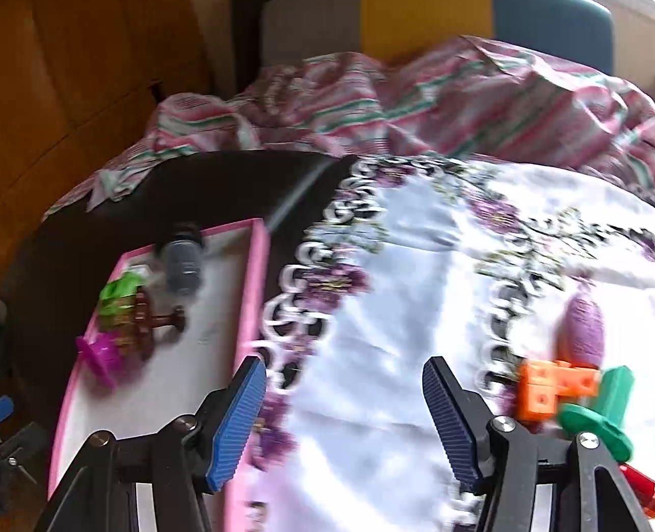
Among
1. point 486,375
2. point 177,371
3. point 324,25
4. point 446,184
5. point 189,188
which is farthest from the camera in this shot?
point 324,25

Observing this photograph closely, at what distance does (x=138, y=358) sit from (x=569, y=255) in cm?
44.4

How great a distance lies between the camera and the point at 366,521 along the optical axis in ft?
0.471

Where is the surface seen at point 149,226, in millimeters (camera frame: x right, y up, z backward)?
(-282, 64, -436)

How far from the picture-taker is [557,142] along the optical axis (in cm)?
38.0

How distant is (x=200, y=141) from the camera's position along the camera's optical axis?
2.068ft

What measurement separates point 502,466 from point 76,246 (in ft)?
2.238

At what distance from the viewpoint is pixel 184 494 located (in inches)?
1.96

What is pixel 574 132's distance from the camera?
35.4 cm

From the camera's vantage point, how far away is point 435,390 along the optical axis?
9.8cm

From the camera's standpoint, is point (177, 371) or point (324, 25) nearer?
point (177, 371)

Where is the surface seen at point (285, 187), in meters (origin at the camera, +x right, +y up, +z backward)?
(-0.059, 0.109, -0.423)

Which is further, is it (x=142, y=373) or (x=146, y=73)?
(x=146, y=73)

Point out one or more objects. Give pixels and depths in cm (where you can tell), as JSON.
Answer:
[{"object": "floral tablecloth", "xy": [401, 287], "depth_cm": 26.6}, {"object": "green peg", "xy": [606, 404]}]

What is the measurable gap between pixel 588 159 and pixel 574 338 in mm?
364

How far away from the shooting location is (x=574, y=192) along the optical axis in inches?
12.15

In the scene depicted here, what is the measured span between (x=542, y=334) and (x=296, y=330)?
206 millimetres

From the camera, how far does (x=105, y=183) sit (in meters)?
0.548
